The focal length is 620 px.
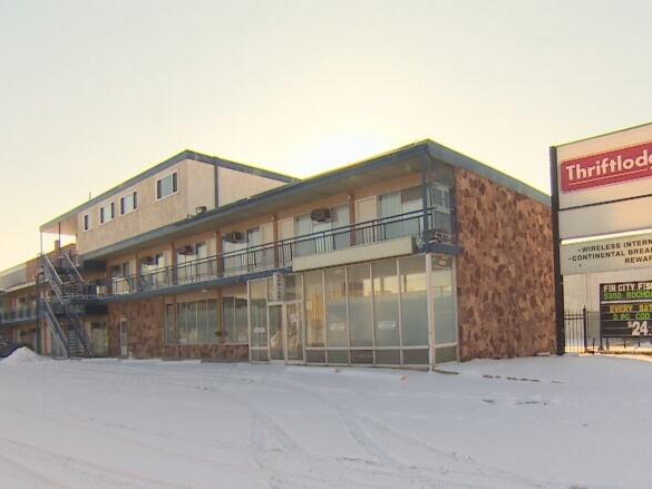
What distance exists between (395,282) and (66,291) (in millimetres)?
23652

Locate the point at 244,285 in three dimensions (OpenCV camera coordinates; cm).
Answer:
(-303, 154, 2321)

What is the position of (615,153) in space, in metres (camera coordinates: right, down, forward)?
(7.85, -2.48, 16.87)

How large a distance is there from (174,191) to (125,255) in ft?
20.7

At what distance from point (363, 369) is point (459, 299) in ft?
10.3

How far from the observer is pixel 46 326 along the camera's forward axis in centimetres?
4102

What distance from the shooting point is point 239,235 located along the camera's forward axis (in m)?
24.1

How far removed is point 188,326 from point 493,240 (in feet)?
46.2

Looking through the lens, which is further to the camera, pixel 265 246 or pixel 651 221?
pixel 265 246

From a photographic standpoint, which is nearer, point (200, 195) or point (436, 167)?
point (436, 167)

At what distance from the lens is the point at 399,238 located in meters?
16.0

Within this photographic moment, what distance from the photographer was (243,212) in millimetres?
22331

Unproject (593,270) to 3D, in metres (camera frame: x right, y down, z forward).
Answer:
(7.40, 0.71, 17.23)

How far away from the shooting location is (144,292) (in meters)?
27.9

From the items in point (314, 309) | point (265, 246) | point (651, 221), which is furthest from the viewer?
point (265, 246)

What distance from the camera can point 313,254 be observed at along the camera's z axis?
61.5 ft

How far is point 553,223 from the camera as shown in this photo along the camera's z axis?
1784 centimetres

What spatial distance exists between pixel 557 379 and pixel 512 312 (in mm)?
6340

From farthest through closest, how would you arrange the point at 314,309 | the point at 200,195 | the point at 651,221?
the point at 200,195 > the point at 314,309 > the point at 651,221

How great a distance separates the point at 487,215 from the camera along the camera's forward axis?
1842 cm

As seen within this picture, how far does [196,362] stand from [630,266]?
15421 mm

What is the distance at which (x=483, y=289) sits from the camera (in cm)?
1765

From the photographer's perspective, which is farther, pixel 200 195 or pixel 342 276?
pixel 200 195
